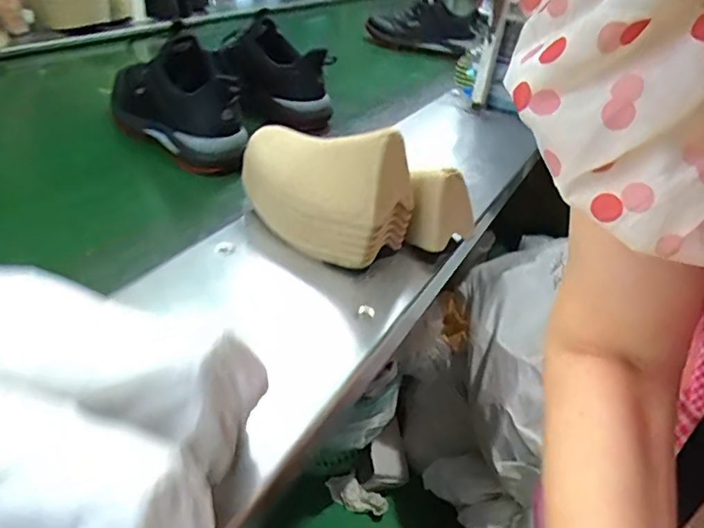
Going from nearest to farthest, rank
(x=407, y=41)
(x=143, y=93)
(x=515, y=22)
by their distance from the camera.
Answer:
(x=143, y=93) < (x=515, y=22) < (x=407, y=41)

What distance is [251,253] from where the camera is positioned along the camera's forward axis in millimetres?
592

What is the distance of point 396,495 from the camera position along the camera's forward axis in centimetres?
108.1

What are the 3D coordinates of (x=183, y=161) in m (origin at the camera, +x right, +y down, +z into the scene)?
(-0.233, -0.142, 0.749)

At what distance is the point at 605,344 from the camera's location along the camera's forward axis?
0.941 ft

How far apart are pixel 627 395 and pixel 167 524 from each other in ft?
0.738

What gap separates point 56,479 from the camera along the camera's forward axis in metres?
0.214

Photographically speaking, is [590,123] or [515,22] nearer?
[590,123]

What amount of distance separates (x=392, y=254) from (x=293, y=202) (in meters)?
0.124

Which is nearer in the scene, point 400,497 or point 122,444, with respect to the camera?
point 122,444

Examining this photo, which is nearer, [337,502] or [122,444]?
[122,444]

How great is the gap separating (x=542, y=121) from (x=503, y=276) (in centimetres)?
84.1

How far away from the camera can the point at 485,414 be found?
0.879 m

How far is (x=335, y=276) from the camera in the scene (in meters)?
0.562

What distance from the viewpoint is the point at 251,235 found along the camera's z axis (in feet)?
1.943

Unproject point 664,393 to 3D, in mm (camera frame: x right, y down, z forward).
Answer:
(165, 68, 287)

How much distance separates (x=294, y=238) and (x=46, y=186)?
0.902 metres

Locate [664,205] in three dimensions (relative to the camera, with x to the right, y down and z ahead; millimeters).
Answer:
(110, -21, 192)

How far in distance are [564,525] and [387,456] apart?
2.848 ft

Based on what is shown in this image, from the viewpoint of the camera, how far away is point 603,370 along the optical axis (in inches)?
11.06

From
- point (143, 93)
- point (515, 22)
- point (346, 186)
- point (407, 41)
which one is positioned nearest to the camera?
point (346, 186)

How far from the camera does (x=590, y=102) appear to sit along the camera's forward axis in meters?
0.191

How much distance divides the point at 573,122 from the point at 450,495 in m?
0.934
